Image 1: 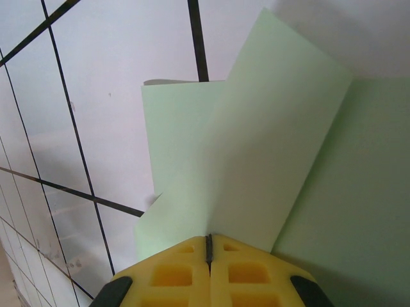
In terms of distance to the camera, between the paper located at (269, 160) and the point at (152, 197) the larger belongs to the point at (152, 197).
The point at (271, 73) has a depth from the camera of 6.2 centimetres.
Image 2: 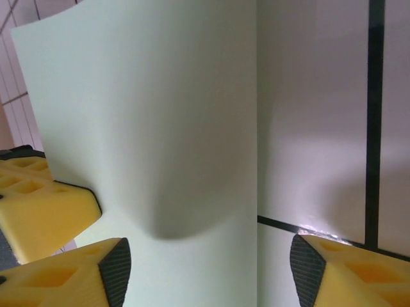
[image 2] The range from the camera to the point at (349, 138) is 8.6 centimetres.
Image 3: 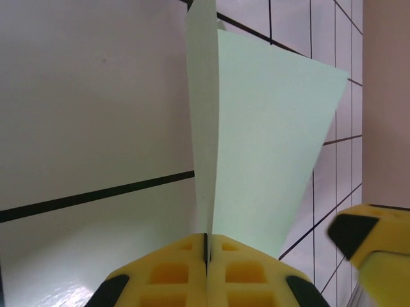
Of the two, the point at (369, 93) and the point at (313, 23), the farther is the point at (369, 93).
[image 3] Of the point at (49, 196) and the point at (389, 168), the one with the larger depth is the point at (389, 168).
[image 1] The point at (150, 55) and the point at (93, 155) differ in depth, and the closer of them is the point at (150, 55).
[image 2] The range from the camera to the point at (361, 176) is 8.6 centimetres.
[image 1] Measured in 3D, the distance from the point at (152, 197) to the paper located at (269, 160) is 6.1 centimetres.
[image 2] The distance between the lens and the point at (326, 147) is 9.2 centimetres.
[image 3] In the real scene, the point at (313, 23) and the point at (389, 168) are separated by 41.1 centimetres, point to point.
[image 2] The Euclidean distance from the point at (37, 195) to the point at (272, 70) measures 11.2 centimetres.
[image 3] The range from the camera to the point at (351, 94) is 44.3 centimetres.
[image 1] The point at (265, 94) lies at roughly 6.5 centimetres from the camera.
